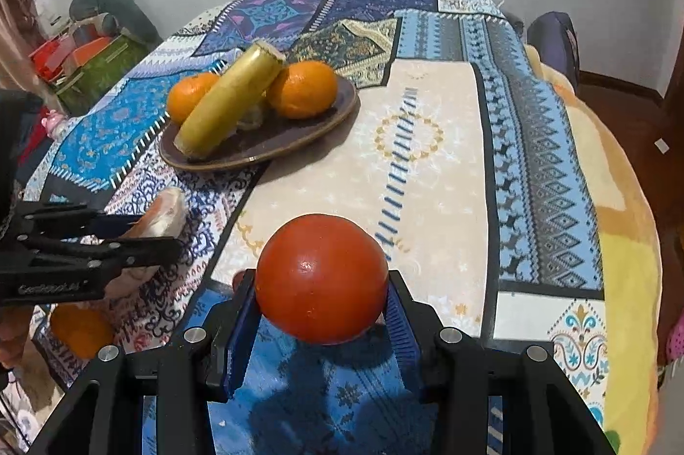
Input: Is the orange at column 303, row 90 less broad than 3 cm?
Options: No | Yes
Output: No
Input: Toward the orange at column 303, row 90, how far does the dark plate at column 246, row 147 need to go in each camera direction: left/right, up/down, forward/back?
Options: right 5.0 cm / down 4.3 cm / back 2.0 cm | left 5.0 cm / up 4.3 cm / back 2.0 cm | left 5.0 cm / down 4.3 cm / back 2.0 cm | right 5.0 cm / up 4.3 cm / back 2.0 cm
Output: right 5.0 cm / up 4.3 cm / back 2.0 cm
